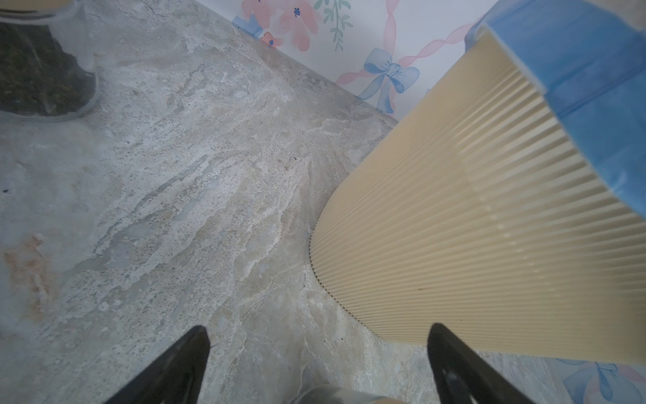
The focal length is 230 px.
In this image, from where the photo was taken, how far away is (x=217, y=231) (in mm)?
233

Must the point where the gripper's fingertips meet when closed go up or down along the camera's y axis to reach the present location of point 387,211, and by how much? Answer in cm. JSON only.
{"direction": "up", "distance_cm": 4.6}

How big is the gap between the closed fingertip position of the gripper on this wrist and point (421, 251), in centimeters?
10.5

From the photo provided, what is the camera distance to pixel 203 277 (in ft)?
0.692

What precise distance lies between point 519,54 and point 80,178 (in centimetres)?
31.0

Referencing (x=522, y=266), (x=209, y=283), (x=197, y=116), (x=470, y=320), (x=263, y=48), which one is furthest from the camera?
(x=263, y=48)

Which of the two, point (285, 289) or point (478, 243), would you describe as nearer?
point (478, 243)

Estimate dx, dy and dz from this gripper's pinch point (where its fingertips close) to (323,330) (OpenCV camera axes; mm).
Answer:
(5, 79, 156)

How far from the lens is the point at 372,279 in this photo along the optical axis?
0.214 m

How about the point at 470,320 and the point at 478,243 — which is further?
the point at 470,320

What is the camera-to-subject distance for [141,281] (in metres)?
0.186

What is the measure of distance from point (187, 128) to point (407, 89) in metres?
0.517

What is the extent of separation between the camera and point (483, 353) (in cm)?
38.6

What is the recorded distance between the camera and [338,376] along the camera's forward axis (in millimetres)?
240

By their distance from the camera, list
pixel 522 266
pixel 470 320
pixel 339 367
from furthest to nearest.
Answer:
pixel 339 367, pixel 470 320, pixel 522 266

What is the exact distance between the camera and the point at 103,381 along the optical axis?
0.510ft

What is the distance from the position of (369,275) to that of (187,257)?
0.171 meters

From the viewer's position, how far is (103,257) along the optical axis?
18.0 cm

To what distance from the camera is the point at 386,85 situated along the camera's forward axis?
54.6cm

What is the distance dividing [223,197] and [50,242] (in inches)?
5.15

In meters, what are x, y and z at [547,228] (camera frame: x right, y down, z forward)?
(0.115, 0.010, 0.112)

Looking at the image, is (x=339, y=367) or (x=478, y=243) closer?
(x=478, y=243)

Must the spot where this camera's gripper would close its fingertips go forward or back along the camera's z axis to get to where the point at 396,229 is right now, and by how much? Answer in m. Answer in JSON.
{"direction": "forward", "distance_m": 0.080}

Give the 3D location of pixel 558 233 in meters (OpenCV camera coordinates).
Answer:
(0.118, 0.012, 0.111)

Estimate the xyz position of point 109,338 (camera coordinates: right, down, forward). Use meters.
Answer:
(-0.153, 0.091, 0.165)

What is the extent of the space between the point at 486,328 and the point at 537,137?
0.465 ft

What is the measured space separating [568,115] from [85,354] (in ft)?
0.979
